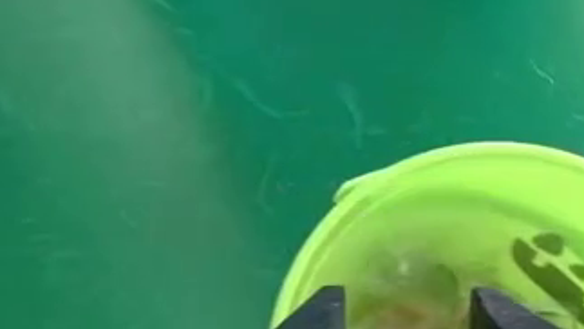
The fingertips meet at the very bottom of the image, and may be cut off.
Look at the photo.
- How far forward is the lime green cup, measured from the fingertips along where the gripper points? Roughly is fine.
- Roughly 13 cm ahead of the tips.
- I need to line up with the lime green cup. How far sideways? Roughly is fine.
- 4 cm right.
